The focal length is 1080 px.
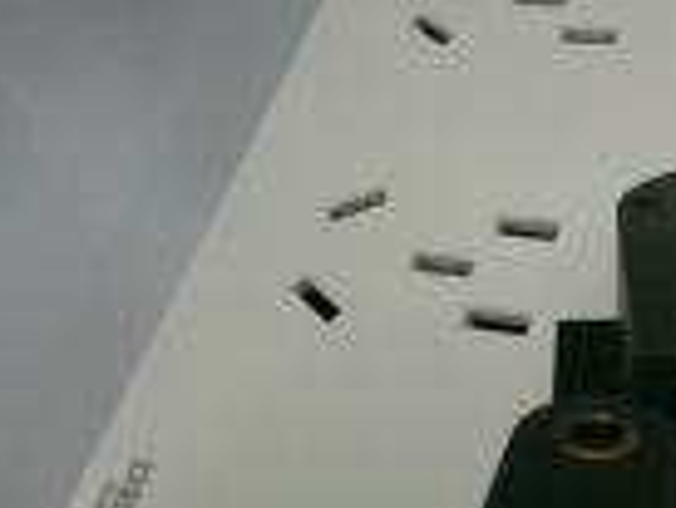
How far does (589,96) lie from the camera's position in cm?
13.6

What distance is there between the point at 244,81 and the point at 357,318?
0.08 metres

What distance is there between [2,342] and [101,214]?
2.5cm

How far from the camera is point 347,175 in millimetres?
143

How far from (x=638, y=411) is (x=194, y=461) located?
0.07 metres

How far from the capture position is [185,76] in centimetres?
20.3

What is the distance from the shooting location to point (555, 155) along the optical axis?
13.2cm

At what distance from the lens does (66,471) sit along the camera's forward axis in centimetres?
16.6

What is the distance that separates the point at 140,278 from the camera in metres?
0.18

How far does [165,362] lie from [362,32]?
5.4 cm

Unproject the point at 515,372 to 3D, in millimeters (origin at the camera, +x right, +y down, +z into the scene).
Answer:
(20, 13, 119)

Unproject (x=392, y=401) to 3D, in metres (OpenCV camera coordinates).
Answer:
(0.007, 0.016, 0.123)

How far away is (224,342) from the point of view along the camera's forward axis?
136mm

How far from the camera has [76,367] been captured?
0.17 metres

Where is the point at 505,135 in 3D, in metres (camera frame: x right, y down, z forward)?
(0.022, -0.015, 0.137)

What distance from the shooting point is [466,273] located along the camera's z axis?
13.1 cm
